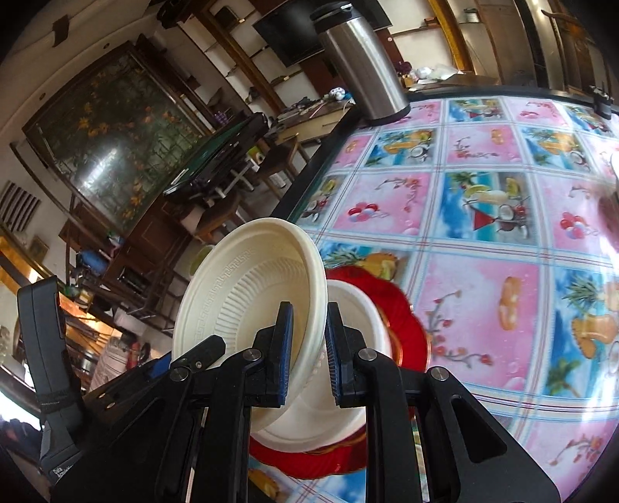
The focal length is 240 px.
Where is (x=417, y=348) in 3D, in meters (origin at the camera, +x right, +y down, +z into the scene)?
(0.081, 0.069, 0.151)

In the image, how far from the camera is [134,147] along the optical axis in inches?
85.14

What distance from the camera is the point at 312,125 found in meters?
2.24

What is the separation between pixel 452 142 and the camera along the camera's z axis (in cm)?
31.7

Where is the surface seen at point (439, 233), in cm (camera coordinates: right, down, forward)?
(15.2, -2.2, 24.4)

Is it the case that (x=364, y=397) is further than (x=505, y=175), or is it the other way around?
(x=505, y=175)

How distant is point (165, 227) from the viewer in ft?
8.28

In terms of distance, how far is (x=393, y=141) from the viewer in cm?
40.4

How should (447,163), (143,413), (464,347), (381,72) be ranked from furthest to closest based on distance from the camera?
(381,72) → (447,163) → (464,347) → (143,413)

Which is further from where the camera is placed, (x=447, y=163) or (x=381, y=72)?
(x=381, y=72)

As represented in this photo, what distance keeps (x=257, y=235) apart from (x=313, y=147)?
2512 mm

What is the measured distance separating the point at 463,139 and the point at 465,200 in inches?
6.10

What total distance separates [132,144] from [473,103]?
3.23 m

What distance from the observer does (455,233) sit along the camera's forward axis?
231 mm

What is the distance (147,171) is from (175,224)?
2.608ft

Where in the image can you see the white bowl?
(322, 413)

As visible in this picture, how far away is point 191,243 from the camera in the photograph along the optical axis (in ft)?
8.86

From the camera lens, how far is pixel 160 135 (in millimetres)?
2384
